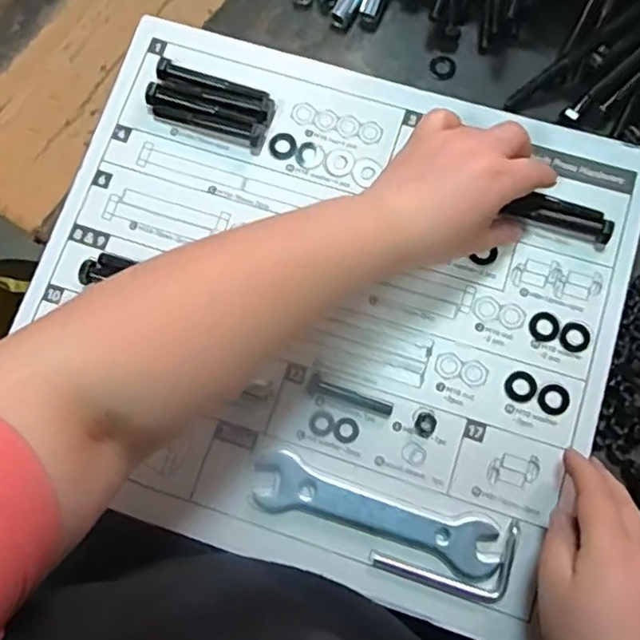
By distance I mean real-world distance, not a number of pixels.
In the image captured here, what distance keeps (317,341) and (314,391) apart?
0.032 m

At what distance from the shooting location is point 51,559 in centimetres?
24.8

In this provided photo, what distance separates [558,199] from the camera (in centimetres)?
43.6

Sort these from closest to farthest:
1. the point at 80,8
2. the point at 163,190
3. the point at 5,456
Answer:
the point at 5,456 → the point at 163,190 → the point at 80,8

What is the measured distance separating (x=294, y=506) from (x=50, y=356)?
0.192 m

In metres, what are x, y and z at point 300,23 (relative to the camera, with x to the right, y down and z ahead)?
(-0.015, -0.227, 0.487)

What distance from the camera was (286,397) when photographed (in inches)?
16.09

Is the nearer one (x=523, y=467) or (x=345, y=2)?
(x=523, y=467)

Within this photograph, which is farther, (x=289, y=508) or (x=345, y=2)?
(x=345, y=2)

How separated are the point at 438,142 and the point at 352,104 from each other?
0.102 metres

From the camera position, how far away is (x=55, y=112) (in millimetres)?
478

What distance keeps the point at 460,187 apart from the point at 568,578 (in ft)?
0.687

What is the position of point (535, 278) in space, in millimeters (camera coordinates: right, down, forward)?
(142, -28, 421)

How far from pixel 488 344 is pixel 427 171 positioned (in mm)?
124

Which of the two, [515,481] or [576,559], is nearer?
[576,559]

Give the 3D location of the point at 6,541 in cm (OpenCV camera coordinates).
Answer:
(-10.9, 7.7, 22.1)

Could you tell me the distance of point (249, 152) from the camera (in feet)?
1.472

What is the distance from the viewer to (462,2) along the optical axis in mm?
471

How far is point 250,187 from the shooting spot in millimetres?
444

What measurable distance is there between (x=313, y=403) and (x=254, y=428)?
0.133 feet

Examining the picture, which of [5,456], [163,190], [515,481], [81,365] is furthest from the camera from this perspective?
[163,190]

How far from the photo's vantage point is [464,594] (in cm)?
37.6

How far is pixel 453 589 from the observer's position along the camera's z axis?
0.377 metres
